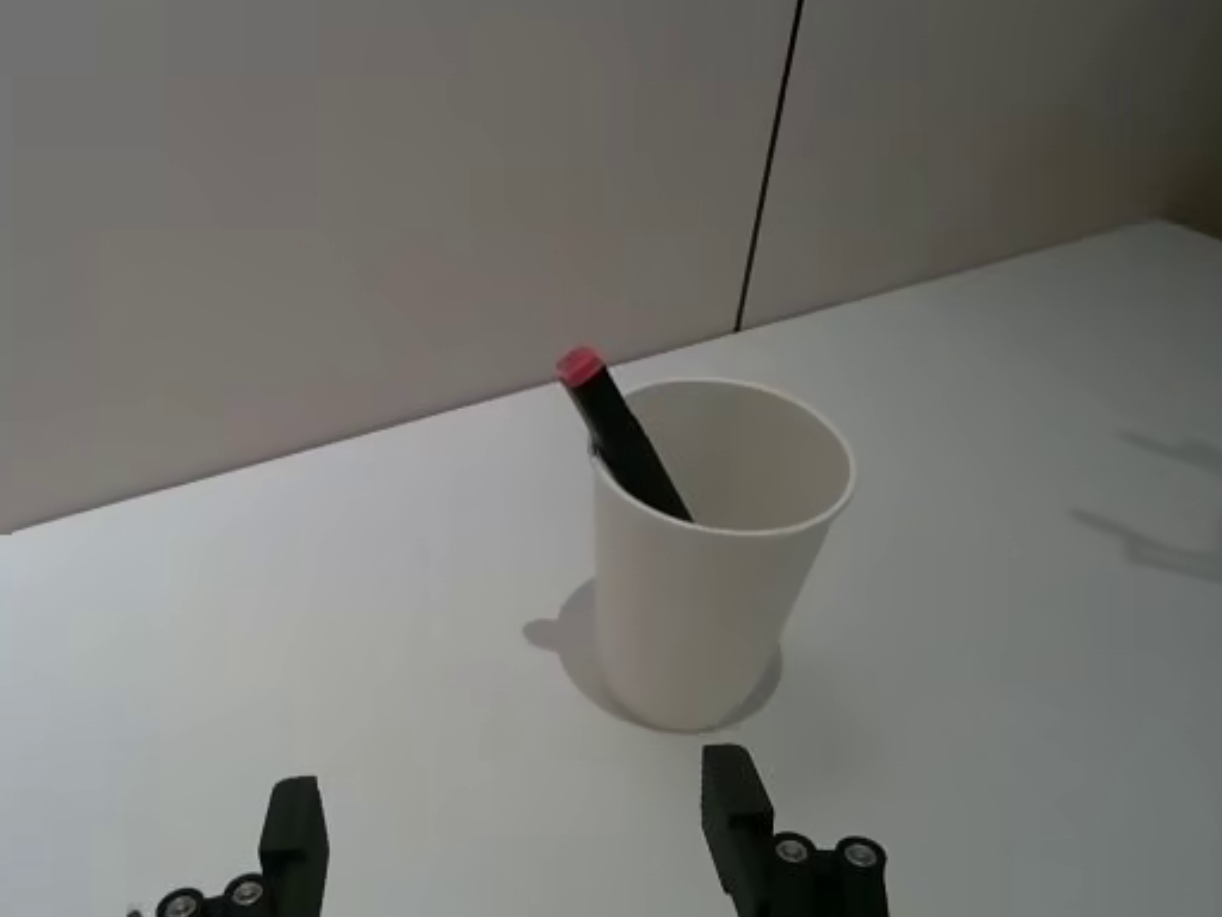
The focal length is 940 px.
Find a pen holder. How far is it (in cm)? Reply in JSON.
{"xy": [695, 598], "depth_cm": 30.3}
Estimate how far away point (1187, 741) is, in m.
0.360
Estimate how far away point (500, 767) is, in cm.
34.9
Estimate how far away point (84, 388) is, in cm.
42.9
